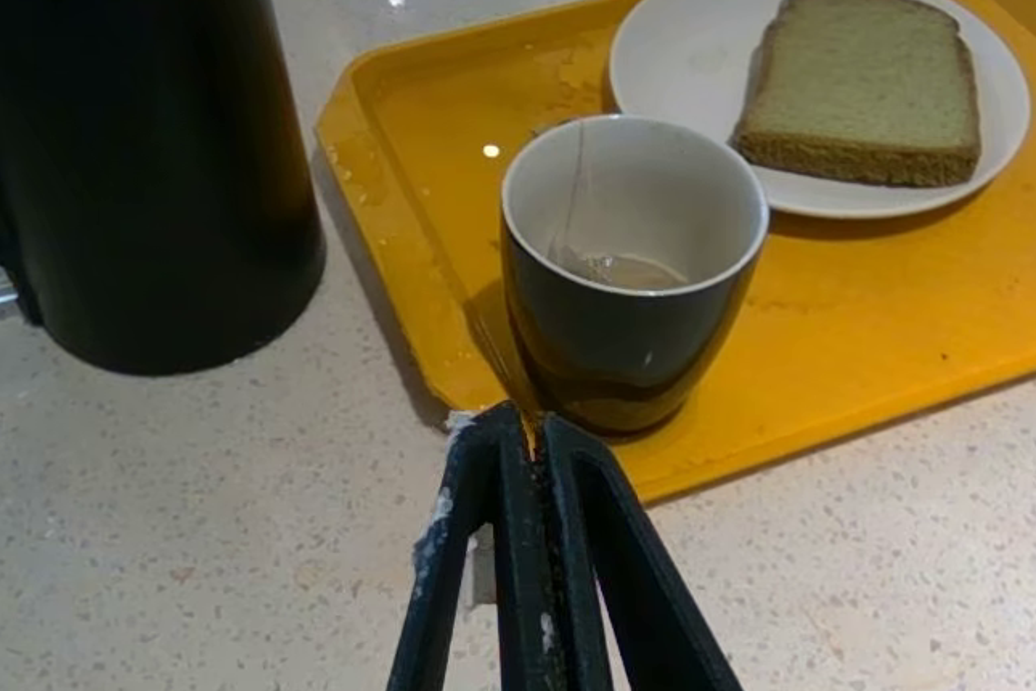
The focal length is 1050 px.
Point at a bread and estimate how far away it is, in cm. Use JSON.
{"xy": [863, 114], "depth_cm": 49.0}
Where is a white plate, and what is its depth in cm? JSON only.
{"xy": [693, 29], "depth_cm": 54.5}
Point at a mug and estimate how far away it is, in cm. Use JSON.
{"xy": [635, 206], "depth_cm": 39.9}
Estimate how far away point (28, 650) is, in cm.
37.1
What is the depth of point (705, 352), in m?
0.374
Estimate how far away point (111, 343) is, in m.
0.425
